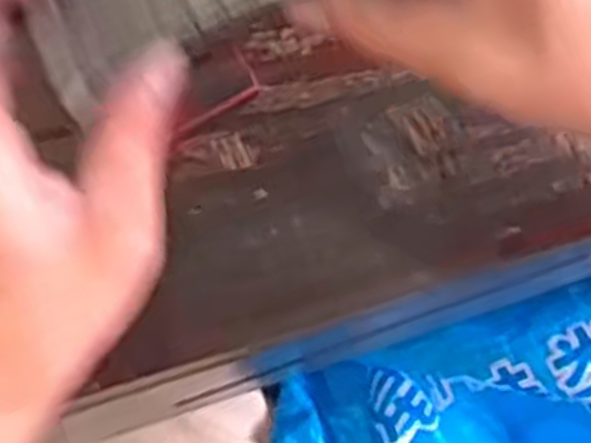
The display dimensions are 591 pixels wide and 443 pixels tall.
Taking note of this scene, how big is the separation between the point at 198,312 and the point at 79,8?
0.141 m

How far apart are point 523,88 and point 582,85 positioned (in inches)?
0.63

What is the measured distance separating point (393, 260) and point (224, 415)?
0.531ft

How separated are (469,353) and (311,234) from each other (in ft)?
0.432

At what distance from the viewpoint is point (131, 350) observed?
397 millimetres

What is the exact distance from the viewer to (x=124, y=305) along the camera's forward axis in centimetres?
29.5

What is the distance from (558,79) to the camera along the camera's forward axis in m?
0.267

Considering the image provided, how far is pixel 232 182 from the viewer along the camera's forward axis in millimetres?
409

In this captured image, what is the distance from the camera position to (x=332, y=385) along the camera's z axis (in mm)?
541

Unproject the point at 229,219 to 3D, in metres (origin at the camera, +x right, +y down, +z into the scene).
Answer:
(-0.023, -0.001, 0.406)

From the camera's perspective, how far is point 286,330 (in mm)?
401

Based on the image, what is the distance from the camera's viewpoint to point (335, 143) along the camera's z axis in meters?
0.409

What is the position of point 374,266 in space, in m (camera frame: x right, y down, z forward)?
(0.030, 0.017, 0.400)

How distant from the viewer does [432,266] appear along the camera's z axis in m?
0.398

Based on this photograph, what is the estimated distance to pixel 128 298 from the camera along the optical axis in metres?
0.295

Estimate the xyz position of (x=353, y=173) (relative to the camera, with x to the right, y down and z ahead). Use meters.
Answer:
(0.023, -0.019, 0.406)

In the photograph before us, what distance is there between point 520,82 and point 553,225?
133 millimetres
